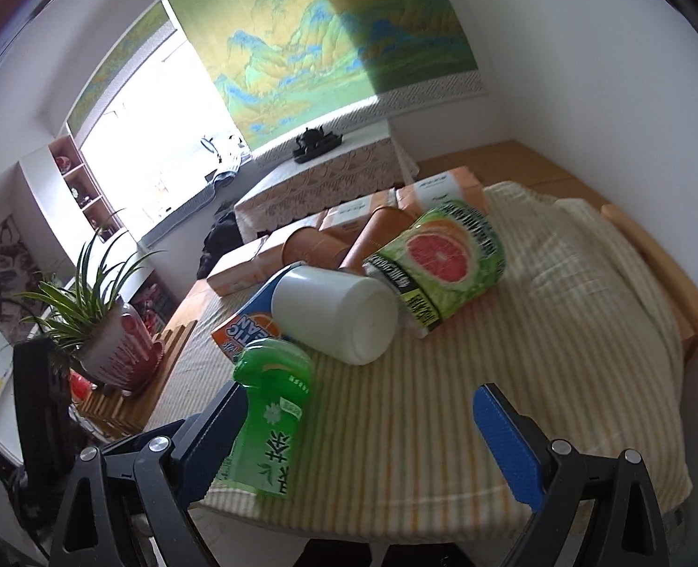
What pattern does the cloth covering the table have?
The tablecloth has a pattern of stripes.
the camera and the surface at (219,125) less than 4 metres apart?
yes
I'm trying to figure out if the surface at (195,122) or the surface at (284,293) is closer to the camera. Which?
the surface at (284,293)
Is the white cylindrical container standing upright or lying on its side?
The white cylindrical container is lying on its side.
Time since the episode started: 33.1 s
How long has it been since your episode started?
33.1 seconds
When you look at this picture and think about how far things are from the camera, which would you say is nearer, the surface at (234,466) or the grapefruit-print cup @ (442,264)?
the surface at (234,466)
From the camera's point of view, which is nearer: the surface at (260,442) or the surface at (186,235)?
the surface at (260,442)
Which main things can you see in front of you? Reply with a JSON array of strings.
["green bottle", "white cylindrical container", "container with grapefruit print", "blue and orange box", "brown cups", "white and orange boxes", "potted plant", "table with cloth", "window"]
